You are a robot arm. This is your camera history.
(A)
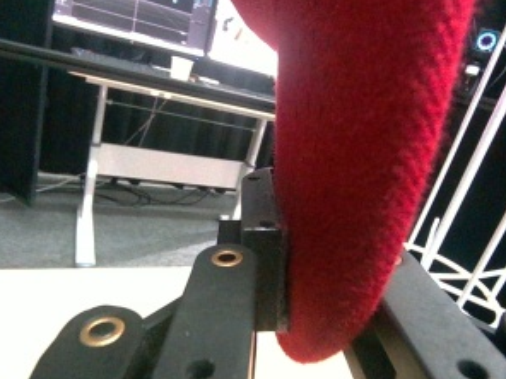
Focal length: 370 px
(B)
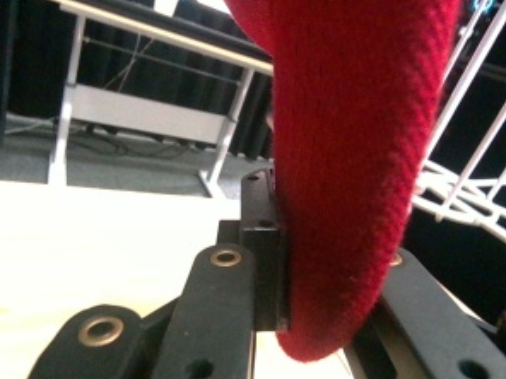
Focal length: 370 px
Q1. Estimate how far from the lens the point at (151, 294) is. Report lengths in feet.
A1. 1 foot

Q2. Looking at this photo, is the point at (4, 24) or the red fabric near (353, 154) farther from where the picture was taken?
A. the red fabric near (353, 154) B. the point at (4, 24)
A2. B.

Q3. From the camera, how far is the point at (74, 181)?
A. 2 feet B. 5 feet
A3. B.

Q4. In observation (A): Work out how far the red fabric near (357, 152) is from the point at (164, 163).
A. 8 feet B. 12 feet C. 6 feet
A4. C.

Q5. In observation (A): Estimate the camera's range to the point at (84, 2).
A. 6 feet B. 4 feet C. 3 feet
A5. B.

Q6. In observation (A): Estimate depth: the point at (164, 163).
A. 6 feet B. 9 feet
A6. A.

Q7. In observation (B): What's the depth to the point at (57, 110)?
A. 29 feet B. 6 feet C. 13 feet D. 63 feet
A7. B.

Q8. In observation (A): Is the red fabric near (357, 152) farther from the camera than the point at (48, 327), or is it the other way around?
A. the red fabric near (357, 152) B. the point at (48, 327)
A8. B.

